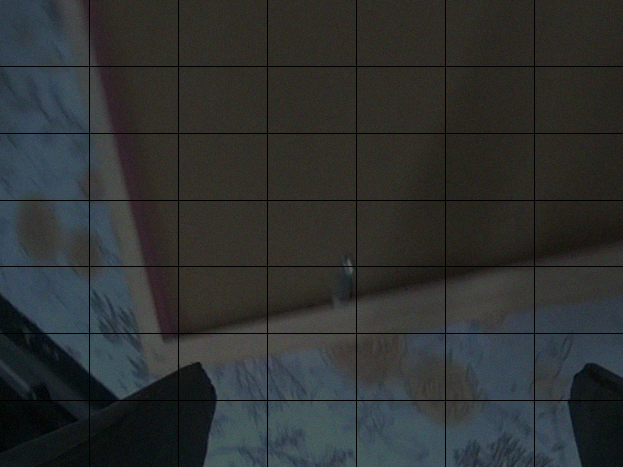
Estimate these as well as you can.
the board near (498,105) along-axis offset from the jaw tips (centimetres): 11.8
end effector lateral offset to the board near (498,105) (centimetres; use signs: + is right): 3.9
